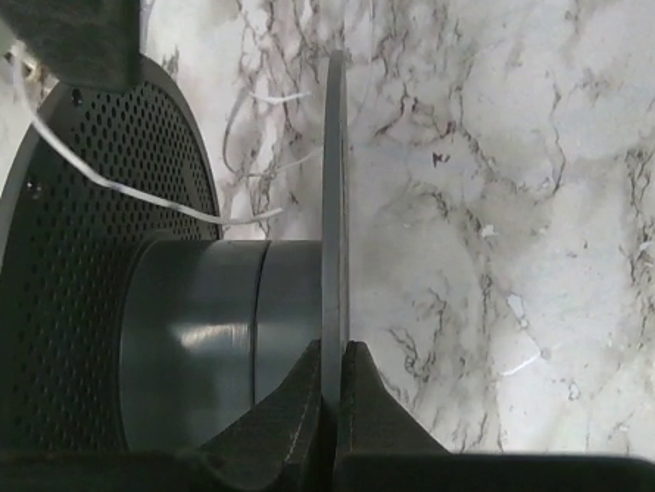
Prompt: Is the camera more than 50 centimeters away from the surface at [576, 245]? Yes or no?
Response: no

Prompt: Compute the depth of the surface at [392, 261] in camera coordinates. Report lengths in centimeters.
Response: Along the camera's viewing axis, the surface at [392, 261] is 31.9 centimeters out.

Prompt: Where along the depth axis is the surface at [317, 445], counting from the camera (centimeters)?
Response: The range from the camera to the surface at [317, 445] is 8.4 centimeters.

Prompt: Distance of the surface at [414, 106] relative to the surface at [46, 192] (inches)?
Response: As the crow flies, the surface at [46, 192] to the surface at [414, 106] is 8.7 inches.

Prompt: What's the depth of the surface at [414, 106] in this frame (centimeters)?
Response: The range from the camera to the surface at [414, 106] is 31.0 centimeters.

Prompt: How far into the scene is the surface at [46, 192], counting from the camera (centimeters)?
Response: The estimated depth of the surface at [46, 192] from the camera is 12.6 centimeters.

